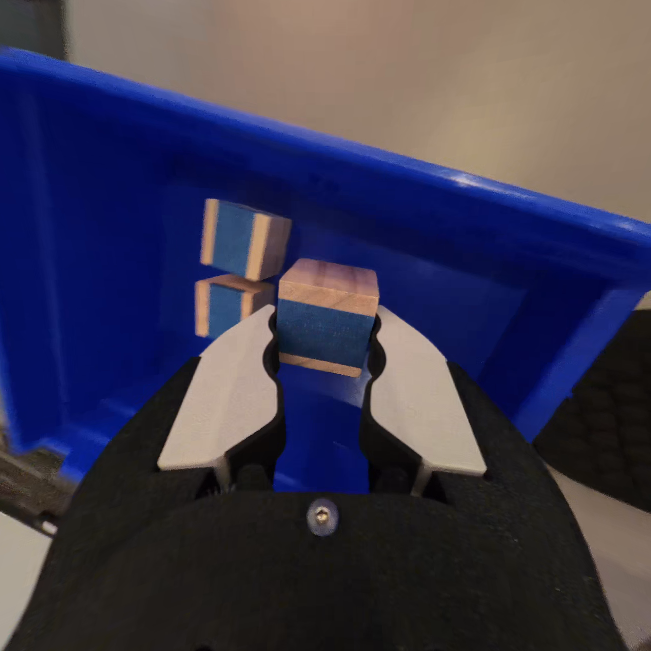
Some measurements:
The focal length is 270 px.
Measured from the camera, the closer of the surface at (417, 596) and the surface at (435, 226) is the surface at (417, 596).
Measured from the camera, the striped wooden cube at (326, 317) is 4 inches away.
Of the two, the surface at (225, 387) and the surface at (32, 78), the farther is the surface at (32, 78).
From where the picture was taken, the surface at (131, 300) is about 8 inches away.
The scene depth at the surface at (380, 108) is 6 inches.
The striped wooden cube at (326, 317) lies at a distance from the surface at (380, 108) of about 5 inches.
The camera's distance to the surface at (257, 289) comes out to 7 inches.
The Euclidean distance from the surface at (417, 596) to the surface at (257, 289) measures 7 inches.
